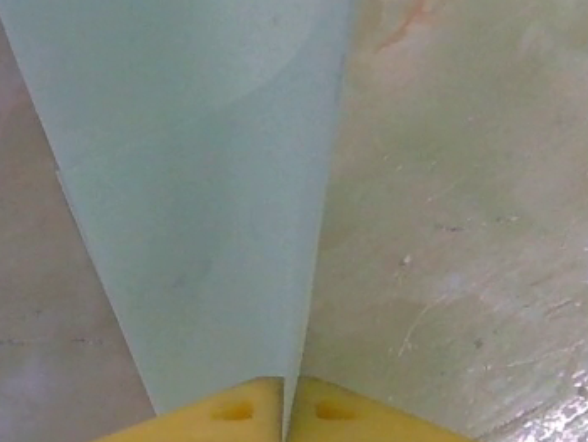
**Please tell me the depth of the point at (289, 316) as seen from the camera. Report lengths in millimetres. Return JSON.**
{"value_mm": 106}

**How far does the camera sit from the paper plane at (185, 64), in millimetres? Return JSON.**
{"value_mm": 104}

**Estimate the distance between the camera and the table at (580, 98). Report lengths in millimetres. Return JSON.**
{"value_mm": 106}

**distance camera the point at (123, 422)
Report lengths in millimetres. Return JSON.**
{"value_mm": 108}

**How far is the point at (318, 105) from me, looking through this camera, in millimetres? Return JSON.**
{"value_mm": 105}

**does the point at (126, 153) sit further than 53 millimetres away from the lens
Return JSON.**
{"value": true}

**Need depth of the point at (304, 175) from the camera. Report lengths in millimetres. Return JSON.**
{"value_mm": 105}

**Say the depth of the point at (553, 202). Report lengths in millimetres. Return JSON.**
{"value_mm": 106}

